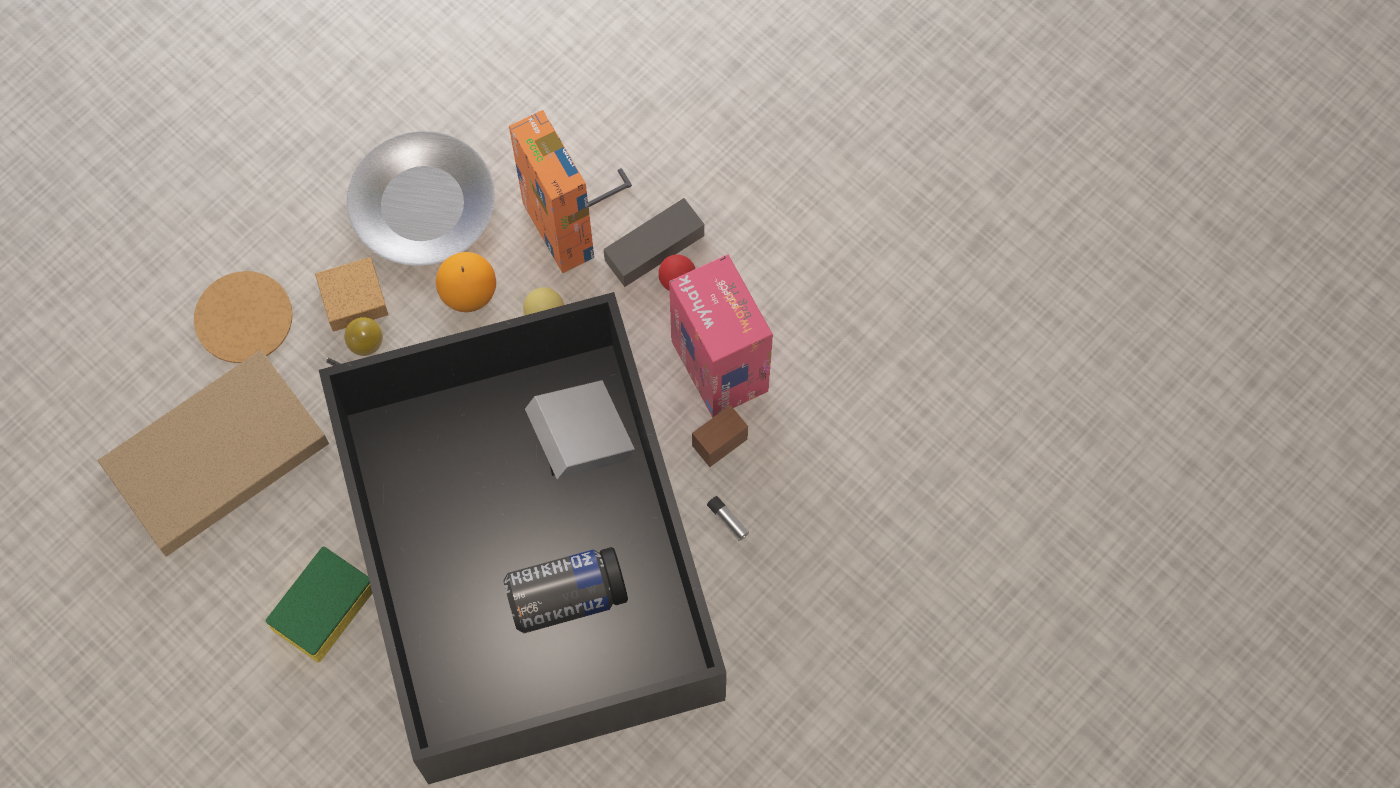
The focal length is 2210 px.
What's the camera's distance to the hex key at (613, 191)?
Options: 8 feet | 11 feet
8 feet
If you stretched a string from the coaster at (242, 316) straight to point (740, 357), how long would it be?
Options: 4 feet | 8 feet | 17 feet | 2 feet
2 feet
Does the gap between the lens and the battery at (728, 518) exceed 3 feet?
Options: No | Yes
Yes
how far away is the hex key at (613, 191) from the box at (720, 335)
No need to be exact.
1 foot
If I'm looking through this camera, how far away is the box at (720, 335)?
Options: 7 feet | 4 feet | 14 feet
7 feet
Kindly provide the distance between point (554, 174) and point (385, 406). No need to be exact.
1 foot
